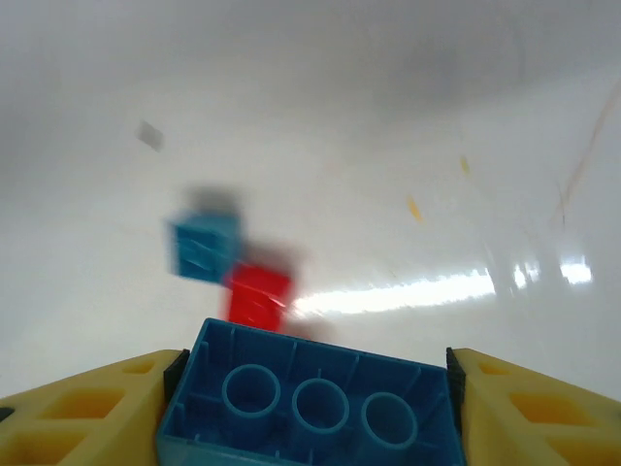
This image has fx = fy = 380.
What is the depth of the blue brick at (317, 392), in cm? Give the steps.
Physical size: about 5.8 cm
Edges: (176, 392), (447, 392)
Size in pixels = 447 - 176 = 271 px
Distance = focal length * physical size / size in pixels = 380 * 5.8 / 271 = 8.1 cm
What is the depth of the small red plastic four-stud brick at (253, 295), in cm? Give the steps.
Physical size: about 3.2 cm
Edges: (230, 291), (288, 303)
Size in pixels = sqrt((288 - 230)^2 + (303 - 291)^2) = 59 px
Distance = focal length * physical size / size in pixels = 380 * 3.2 / 59 = 20.6 cm
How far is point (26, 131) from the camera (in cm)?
23.2
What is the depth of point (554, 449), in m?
0.06
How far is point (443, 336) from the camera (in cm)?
20.4
